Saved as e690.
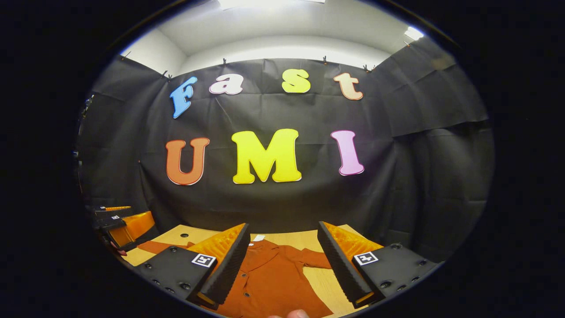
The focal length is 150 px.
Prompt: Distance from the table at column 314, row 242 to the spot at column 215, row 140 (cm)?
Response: 83.6

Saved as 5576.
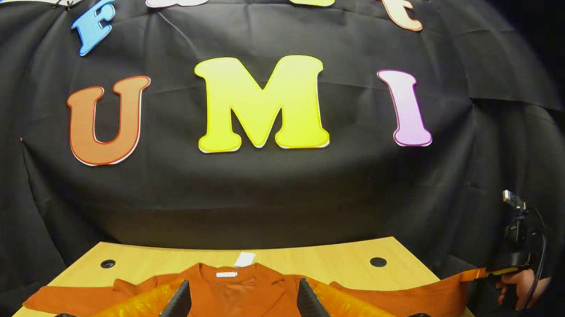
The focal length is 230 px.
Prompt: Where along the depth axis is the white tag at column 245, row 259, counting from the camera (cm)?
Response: 59.3

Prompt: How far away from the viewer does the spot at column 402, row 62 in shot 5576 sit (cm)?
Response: 61.4

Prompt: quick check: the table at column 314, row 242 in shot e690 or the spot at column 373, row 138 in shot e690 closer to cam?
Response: table at column 314, row 242 in shot e690

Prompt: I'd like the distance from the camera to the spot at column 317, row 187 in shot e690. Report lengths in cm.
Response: 77.4

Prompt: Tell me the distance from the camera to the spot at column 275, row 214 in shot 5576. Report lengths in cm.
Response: 61.2

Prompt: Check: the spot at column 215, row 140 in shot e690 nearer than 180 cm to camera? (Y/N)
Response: Y

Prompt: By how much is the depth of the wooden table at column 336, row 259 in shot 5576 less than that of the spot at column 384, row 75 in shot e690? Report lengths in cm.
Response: 20.2

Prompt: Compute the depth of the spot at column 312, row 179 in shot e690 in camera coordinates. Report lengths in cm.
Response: 78.1

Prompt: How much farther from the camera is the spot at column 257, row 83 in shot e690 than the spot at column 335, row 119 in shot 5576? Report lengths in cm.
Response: 24.4

